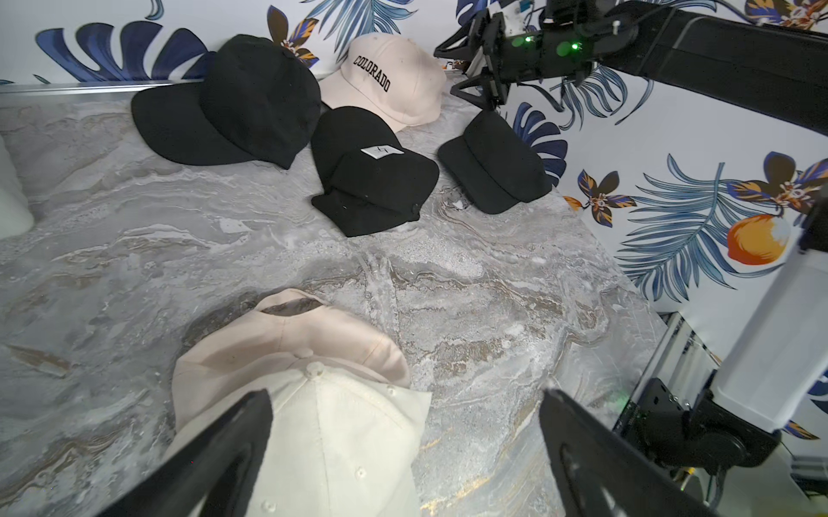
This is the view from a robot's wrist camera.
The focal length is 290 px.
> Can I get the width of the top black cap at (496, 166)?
18 cm
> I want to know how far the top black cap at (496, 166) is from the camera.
56 cm
